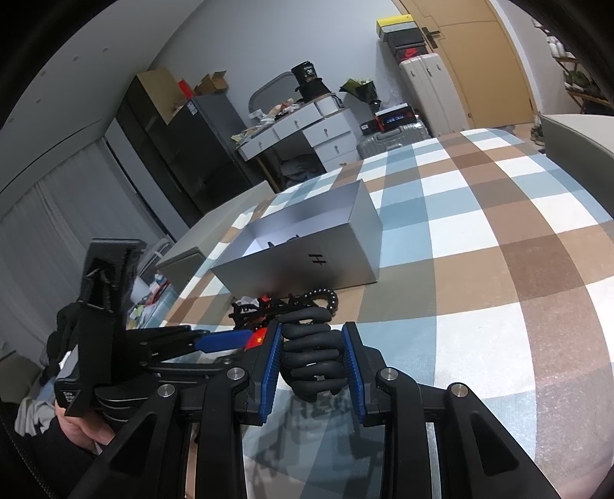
the dark cabinet at (177, 146)/the tabletop at (480, 292) farther from lens ... The dark cabinet.
range to the silver suitcase at (392, 138) ... 122 centimetres.
farther from viewpoint pixel (118, 201) vs pixel (499, 234) ... Pixel (118, 201).
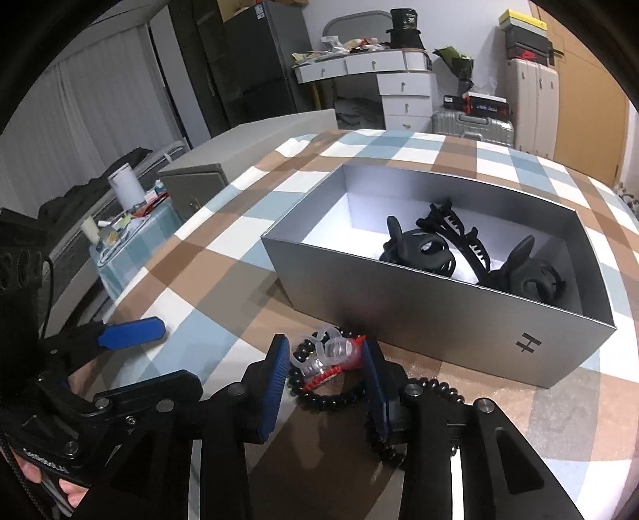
the grey box at (439, 320)/pixel (290, 118) farther from lens ... Pixel (290, 118).
range to pixel (384, 393) ... 8 centimetres.
farther from viewpoint pixel (297, 153) vs pixel (300, 117) ... Pixel (300, 117).
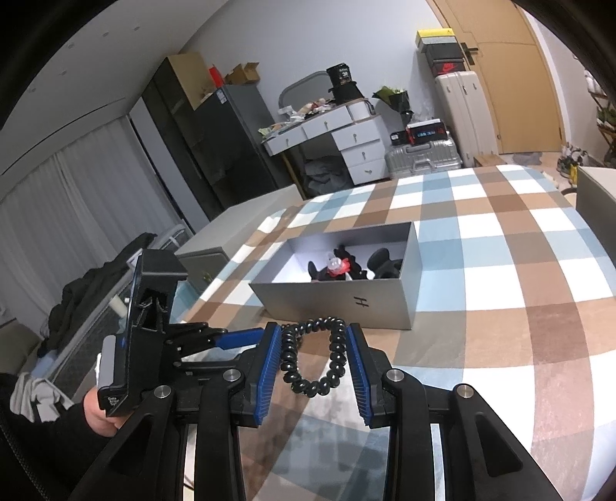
pixel (204, 375)/the dark cupboard at (216, 135) farther from lens ... The dark cupboard at (216, 135).
range to pixel (422, 100) ... 144 centimetres.
farther from viewpoint pixel (251, 110) vs pixel (115, 237) ... Pixel (115, 237).
